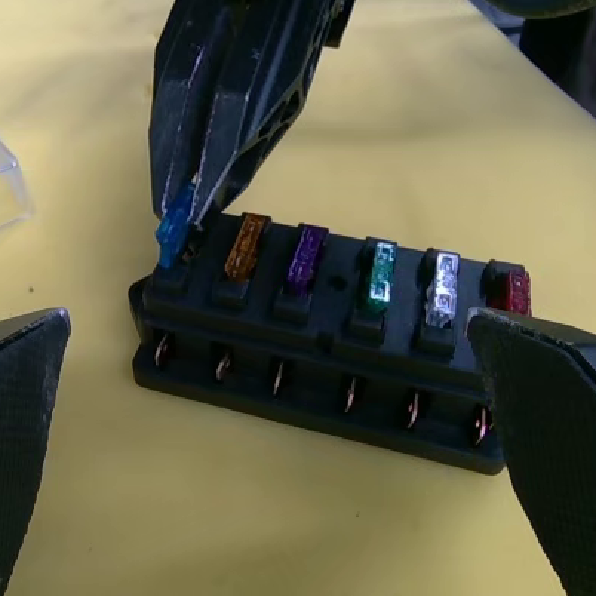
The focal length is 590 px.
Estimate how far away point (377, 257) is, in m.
0.144
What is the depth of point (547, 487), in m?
0.079
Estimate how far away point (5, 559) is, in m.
0.075
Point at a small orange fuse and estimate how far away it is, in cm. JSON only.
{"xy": [243, 258], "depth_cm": 14.6}
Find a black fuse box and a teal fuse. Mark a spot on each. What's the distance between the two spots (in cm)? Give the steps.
Black fuse box: at (392, 381), depth: about 13.6 cm
Teal fuse: at (378, 280), depth: about 14.0 cm
Difference in the image plane: about 2.3 cm
Depth difference = 14.0 - 13.6 = 0.4 cm
Distance = sqrt(difference in the image plane^2 + depth difference^2) = sqrt(2.3^2 + 0.4^2) = 2.3 cm
